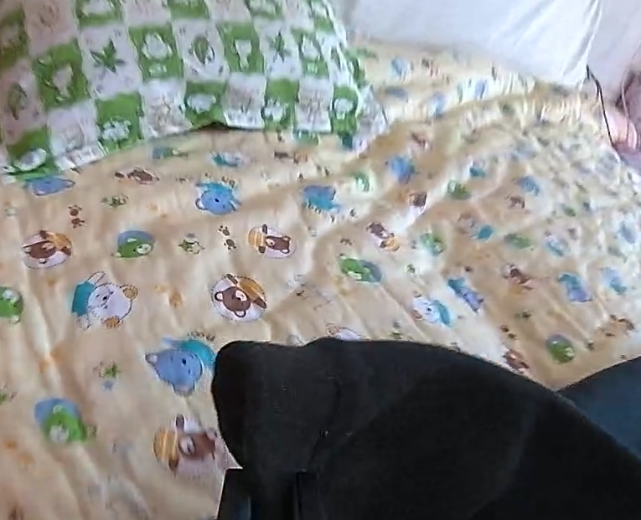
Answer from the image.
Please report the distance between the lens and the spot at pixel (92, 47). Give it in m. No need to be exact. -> Roughly 0.32 m
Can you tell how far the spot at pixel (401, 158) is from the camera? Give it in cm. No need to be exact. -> Roughly 49 cm
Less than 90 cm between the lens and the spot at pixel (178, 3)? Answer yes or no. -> Yes
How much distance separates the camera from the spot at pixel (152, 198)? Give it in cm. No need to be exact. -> Roughly 32 cm
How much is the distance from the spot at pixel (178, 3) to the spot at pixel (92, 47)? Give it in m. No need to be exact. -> Roughly 0.08 m
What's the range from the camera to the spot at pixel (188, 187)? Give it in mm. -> Roughly 341 mm
